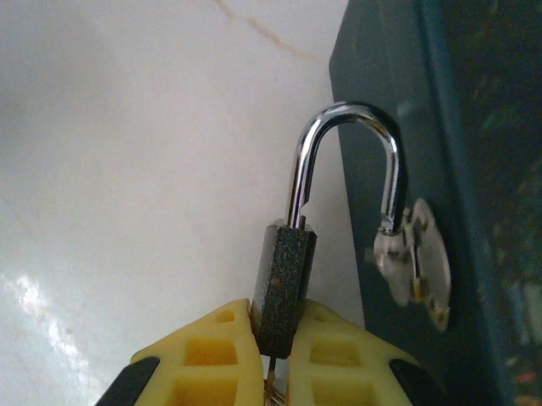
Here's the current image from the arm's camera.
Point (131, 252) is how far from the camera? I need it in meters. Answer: The depth is 0.122 m.
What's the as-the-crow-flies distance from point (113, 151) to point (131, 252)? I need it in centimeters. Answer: About 3.9 cm, straight-line.
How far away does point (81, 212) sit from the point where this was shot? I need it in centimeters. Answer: Roughly 12.3 cm from the viewpoint.
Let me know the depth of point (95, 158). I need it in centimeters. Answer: 12.6 cm, roughly.
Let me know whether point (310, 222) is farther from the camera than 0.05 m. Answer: yes
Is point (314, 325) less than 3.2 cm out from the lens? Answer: no
